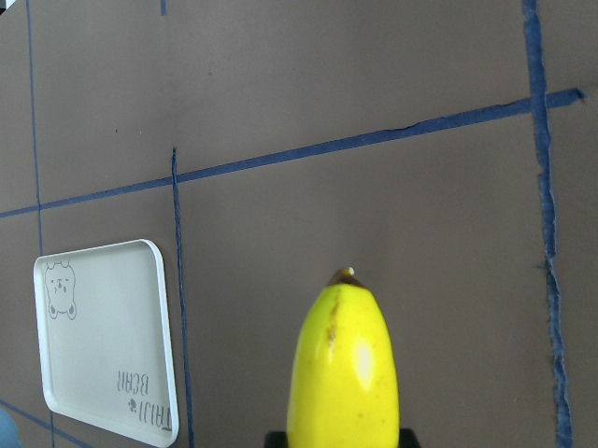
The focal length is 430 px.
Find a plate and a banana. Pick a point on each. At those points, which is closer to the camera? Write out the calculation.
Plate: at (100, 296), depth ≈ 65.2 cm
Banana: at (343, 400), depth ≈ 13.3 cm
Depths: 13.3 < 65.2
Closer: banana
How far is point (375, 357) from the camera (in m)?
0.139
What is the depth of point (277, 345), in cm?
44.2
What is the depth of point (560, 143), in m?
0.286
